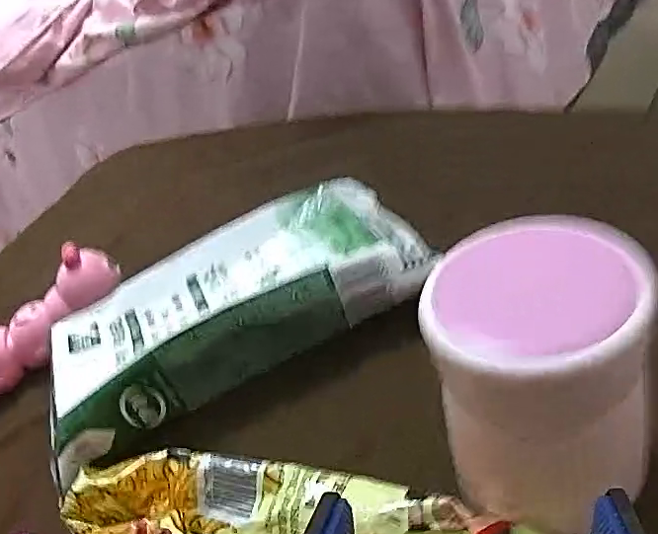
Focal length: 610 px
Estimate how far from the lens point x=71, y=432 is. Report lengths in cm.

19 cm.

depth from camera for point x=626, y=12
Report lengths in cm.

89 cm.

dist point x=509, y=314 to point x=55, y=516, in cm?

18 cm.

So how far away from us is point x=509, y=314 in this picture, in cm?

12 cm.

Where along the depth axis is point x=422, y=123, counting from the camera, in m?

0.35 m.

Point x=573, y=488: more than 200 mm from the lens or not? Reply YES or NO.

NO.

